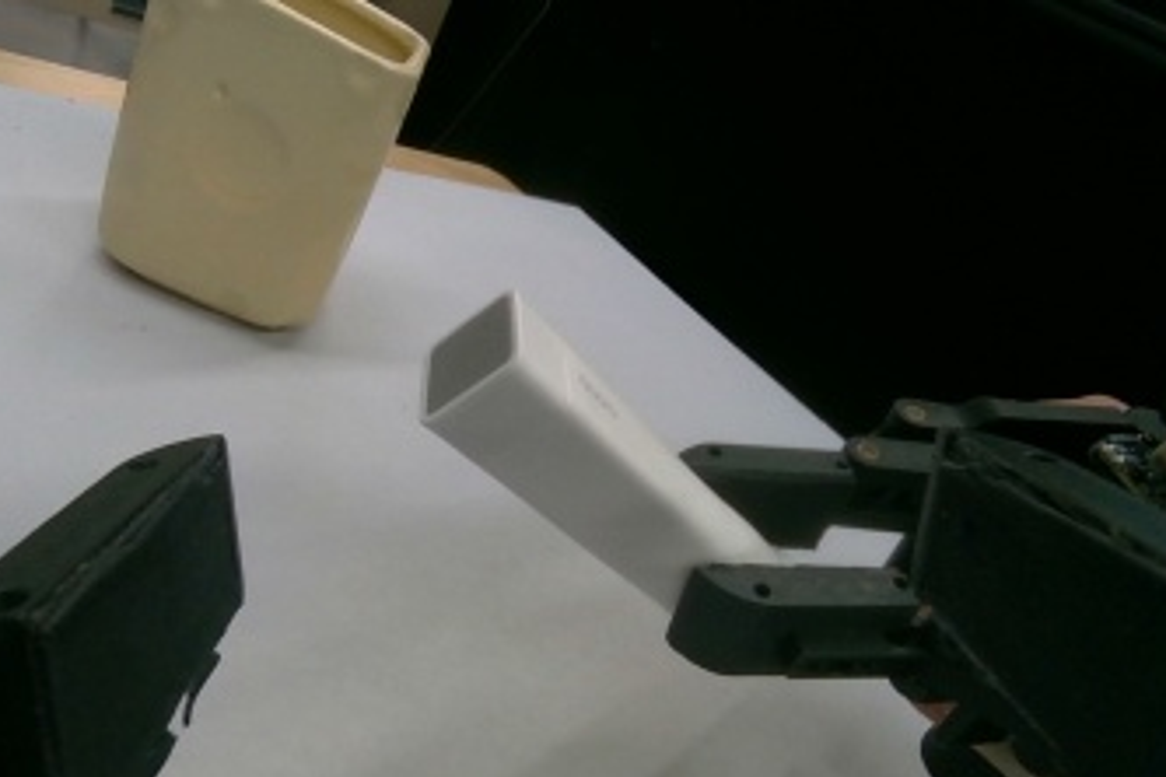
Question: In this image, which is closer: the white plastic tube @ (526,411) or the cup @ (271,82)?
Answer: white plastic tube

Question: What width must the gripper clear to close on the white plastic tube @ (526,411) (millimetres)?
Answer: 22

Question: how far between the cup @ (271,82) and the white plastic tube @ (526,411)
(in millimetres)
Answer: 168

